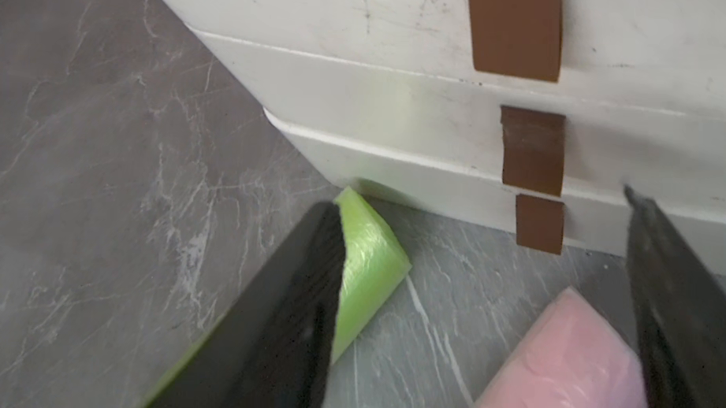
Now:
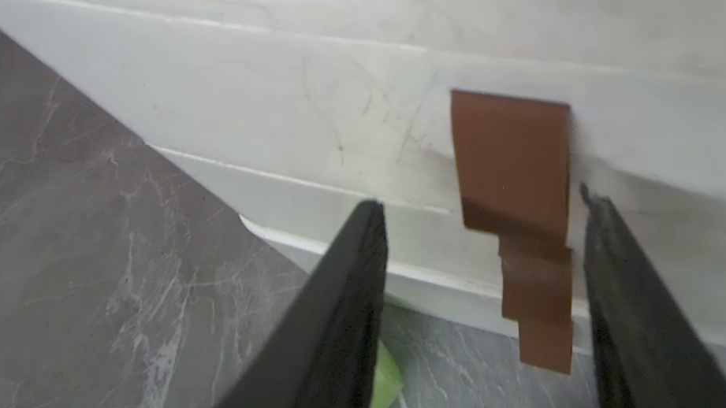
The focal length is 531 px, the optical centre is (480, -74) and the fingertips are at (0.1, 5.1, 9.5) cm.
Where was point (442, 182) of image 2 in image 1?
[454, 46]
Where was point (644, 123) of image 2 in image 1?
out of view
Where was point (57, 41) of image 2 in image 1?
out of view
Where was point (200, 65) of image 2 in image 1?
out of view
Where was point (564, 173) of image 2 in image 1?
[558, 21]
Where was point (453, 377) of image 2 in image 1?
[456, 264]
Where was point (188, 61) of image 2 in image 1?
out of view
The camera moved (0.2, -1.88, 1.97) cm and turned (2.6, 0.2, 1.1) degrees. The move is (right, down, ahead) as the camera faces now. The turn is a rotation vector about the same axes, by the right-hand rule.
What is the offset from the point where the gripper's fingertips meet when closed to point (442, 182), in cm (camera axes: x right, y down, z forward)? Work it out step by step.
Same point in image 1: (454, 46)
Lens distortion: small
Corrected for the turn = (454, 46) rotated by (-2.6, -0.2, -1.1) degrees = (454, 72)
Shift in y = 72 − 182 = -110 px
Pixels from centre = 72 − (-74) = 146 px
Depth = (focal length × move down − pixels from centre × move ahead) ÷ shift = (531 × (-1.88) − 146 × 1.97) ÷ (-110) = (-998.28 − 287.62) ÷ (-110) = -1285.9 ÷ (-110) = 11.7 cm
Right of the camera ≈ -0.8 cm
Down from the camera ≈ 5.3 cm
Offset = (right, down, depth) − fingertips = (-0.8, 5.3, 11.7) − (0.1, 5.1, 9.5) = (-0.9, 0.2, 2.2) cm
Is that point where the fingertips would close? no
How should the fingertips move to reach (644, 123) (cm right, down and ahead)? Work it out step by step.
Same point in image 1: out of view, so can't triangulate
Depth by eye ≈ 8.5 cm
Right of the camera ≈ 2.6 cm
Down from the camera ≈ 2.9 cm
Offset = (right, down, depth) − fingertips = (2.6, 2.9, 8.5) − (0.1, 5.1, 9.5) = (2.5, -2.2, -1.0) cm
Is that point where the fingertips would close? no
